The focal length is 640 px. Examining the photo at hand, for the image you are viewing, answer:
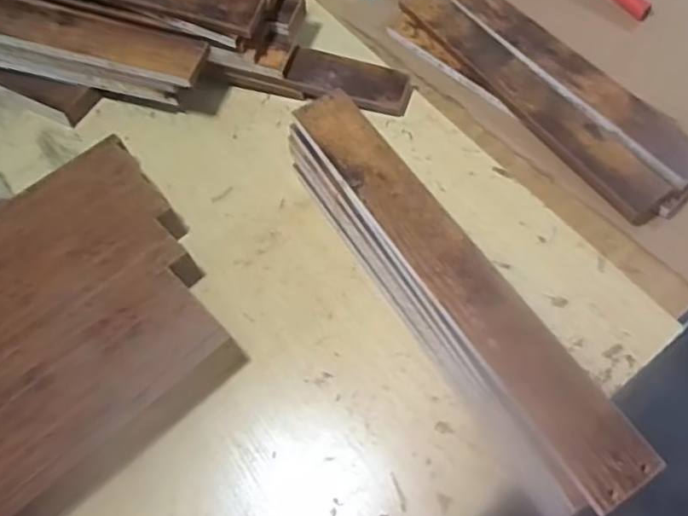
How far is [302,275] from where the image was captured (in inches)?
29.69

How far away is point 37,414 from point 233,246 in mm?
263

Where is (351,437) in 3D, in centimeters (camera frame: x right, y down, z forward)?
(0.9, 17.8, 65.5)

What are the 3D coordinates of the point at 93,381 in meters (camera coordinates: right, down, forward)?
(-0.237, 0.117, 0.641)

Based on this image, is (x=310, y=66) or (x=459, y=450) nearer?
(x=459, y=450)

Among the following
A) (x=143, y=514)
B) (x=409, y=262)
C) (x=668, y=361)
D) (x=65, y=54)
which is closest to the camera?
(x=409, y=262)

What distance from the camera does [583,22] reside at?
3.292 feet

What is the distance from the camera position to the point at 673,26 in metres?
0.95

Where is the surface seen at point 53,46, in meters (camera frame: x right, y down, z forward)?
(-0.377, -0.276, 0.853)

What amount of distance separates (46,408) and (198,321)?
0.16 m

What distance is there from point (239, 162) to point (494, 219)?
33.5cm

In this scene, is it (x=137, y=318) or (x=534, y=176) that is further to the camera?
(x=534, y=176)

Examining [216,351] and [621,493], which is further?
[216,351]

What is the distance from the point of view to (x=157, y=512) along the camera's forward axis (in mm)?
642

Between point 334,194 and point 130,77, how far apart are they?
0.35m

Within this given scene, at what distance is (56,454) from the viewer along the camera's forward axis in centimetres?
61.7

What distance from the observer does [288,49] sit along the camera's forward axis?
851 millimetres

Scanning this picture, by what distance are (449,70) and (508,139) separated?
0.14m

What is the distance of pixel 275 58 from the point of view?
2.786ft

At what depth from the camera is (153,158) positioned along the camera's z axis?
87.0 centimetres

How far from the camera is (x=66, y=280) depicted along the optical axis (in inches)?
27.98

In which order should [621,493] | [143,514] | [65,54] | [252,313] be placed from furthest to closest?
[65,54] > [252,313] > [143,514] > [621,493]

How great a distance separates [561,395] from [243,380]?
334mm
